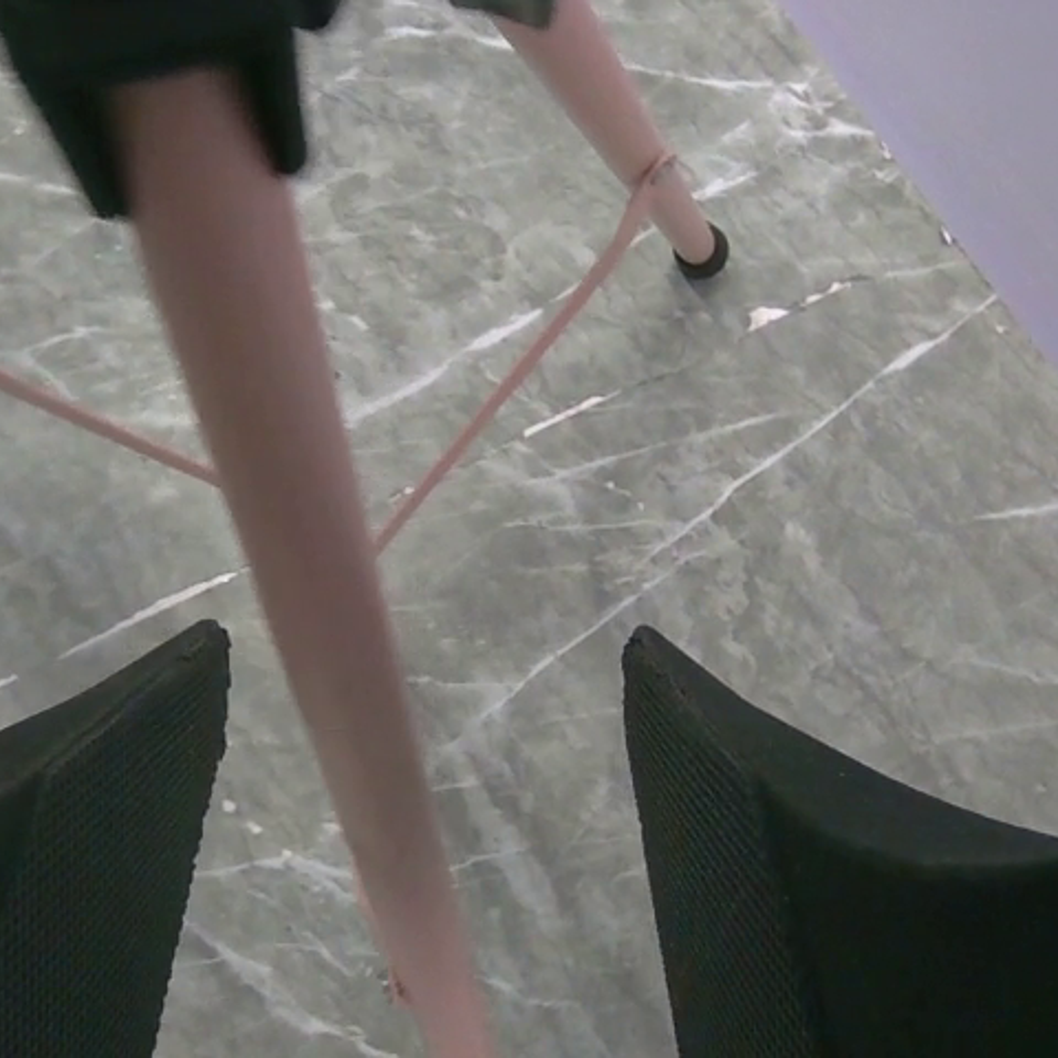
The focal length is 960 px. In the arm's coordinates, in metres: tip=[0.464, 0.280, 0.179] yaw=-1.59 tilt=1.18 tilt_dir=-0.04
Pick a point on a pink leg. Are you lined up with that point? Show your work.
Pink leg: at (217, 219)
Going straight down, the gripper lands at: (417, 743)
Gap right in the picture: about -0.016 m
Gap up in the picture: about 0.016 m
Picture right, in the arm's axes = (cos(yaw), sin(yaw)) = (cos(-1.59), sin(-1.59)) = (-0.019, -1.000)
Picture up, in the arm's axes = (-sin(yaw), cos(yaw)) = (1.000, -0.019)
Move = gap right * picture right + gap up * picture up = -0.016 * (-0.019, -1.000) + 0.016 * (1.000, -0.019) = (0.016, 0.016) m
New position = tip + move = (0.464, 0.280) + (0.016, 0.016) = (0.480, 0.296) m
Distance to move = sqrt(0.016^2 + 0.016^2) = 0.023 m
Lined up (within 0.02 m)? 0.023 >= 0.02, so no
